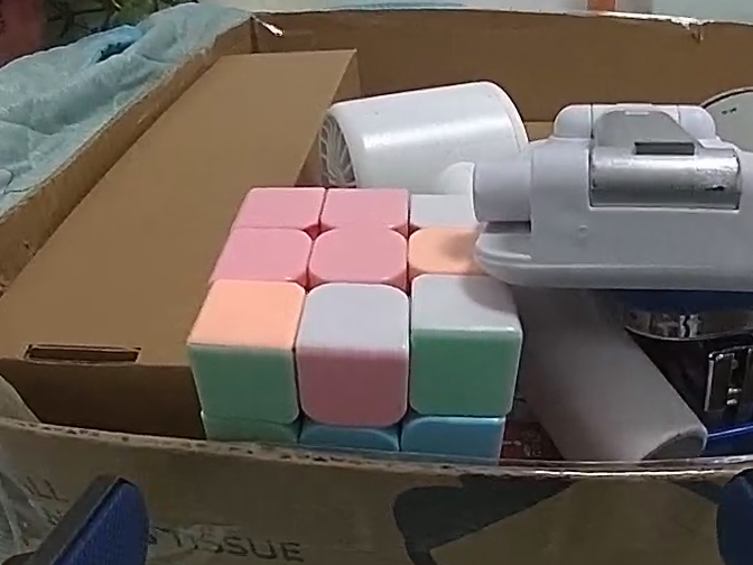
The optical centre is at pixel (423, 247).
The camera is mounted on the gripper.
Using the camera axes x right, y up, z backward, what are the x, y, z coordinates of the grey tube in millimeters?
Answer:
(38, -23, -140)
